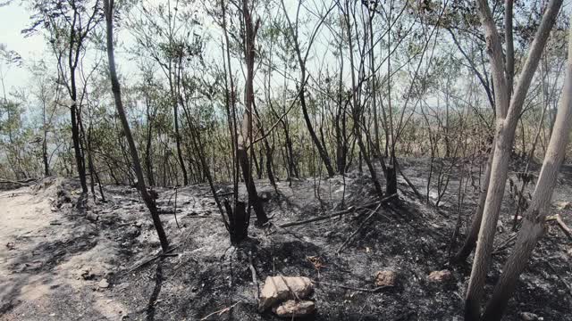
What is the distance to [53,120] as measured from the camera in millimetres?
11406

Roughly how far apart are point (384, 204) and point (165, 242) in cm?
237

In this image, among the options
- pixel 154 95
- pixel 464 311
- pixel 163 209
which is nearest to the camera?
pixel 464 311

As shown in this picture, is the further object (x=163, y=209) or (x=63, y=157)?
(x=63, y=157)

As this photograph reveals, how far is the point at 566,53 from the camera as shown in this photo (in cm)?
530

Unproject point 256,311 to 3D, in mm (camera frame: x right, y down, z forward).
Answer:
(-233, 1177, 3018)

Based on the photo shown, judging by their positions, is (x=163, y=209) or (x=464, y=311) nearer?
(x=464, y=311)

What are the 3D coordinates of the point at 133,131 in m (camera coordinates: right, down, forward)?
(-4.24, -0.81, 10.81)

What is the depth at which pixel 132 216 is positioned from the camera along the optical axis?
516cm

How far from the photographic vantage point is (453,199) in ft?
16.1

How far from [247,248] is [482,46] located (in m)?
4.77

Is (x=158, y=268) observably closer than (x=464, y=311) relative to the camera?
No

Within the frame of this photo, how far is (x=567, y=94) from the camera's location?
2.03 meters

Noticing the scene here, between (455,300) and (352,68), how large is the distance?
2743 millimetres

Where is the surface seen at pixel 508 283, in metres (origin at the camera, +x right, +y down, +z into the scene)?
(1.39, 0.77, 2.42)

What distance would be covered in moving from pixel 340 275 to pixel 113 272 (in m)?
2.18

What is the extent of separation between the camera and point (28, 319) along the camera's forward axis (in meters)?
2.99

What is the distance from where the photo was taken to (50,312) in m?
3.09

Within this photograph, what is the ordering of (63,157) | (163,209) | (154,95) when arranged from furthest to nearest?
1. (63,157)
2. (154,95)
3. (163,209)

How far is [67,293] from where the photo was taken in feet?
10.9

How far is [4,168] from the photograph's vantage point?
41.3 ft

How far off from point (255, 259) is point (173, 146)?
33.4 ft

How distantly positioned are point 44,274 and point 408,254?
345 cm
